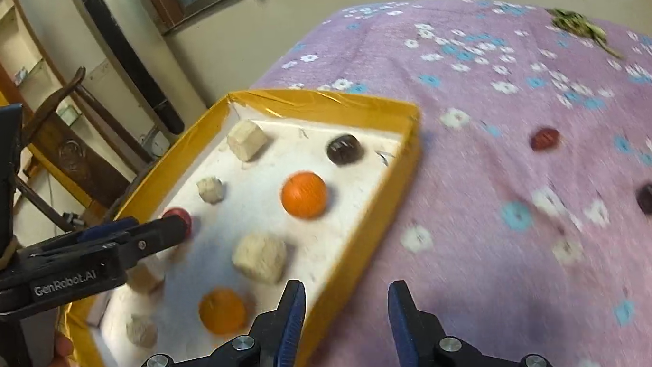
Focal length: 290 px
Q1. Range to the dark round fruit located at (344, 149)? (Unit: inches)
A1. In this image, the depth of the dark round fruit located at (344, 149) is roughly 9.0 in.

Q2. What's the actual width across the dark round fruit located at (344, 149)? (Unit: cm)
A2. The dark round fruit located at (344, 149) measures 2.8 cm across.

